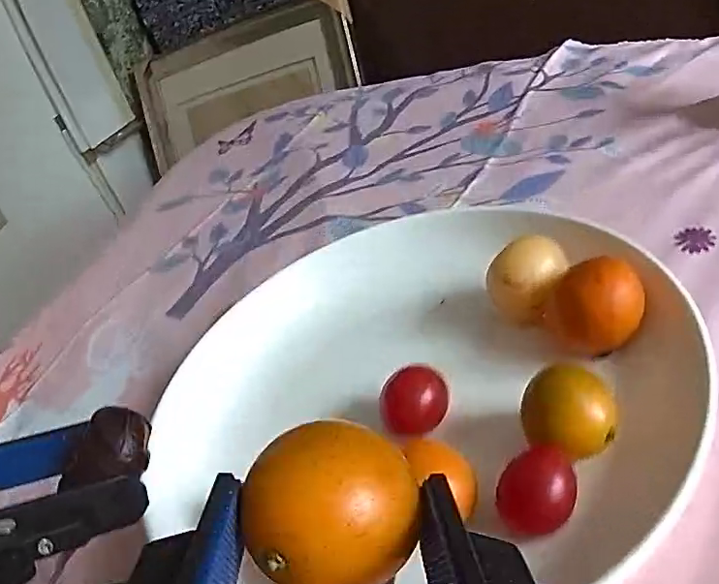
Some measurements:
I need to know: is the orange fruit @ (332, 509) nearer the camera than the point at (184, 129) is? yep
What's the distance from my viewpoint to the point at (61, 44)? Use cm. Somewhere near 135.3 cm.
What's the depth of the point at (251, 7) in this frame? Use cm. Around 141.2 cm.
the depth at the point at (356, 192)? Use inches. Roughly 19.5 in.
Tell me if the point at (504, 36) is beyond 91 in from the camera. nope
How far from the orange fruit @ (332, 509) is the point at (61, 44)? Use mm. ~1635 mm
